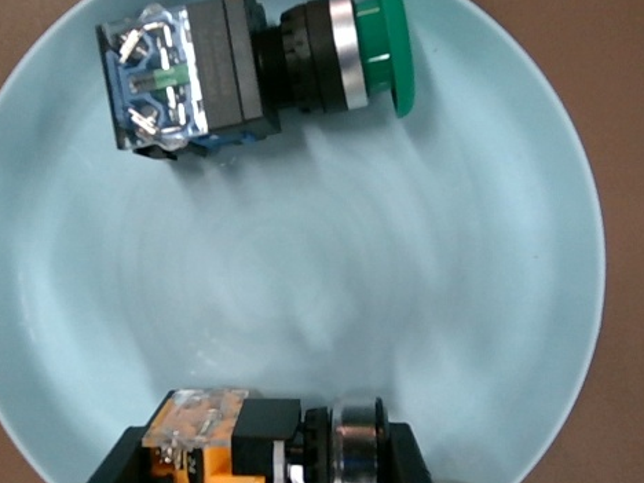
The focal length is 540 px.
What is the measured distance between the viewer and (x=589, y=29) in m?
0.16

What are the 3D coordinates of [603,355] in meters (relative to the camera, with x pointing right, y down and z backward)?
(0.087, 0.036, -0.167)

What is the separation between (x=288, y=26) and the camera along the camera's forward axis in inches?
5.25

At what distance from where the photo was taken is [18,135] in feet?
0.50

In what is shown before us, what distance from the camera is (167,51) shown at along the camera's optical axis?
0.441 ft

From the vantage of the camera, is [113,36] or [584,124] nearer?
[113,36]

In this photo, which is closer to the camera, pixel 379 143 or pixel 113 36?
pixel 113 36

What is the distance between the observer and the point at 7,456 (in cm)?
17.8

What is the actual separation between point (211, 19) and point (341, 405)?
4.16 inches

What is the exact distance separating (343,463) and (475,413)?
5.2cm

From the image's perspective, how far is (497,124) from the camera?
154mm

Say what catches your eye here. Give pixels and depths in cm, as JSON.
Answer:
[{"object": "orange switch", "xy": [259, 479], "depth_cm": 13.0}]

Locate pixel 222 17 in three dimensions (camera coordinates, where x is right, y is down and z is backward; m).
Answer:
(-0.025, -0.056, -0.132)

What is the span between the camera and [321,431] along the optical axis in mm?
139

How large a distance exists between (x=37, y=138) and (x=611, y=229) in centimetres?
17.6

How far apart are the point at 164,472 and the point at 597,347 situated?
0.436 feet

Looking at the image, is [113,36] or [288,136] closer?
[113,36]

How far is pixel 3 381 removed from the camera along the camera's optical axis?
0.519 feet
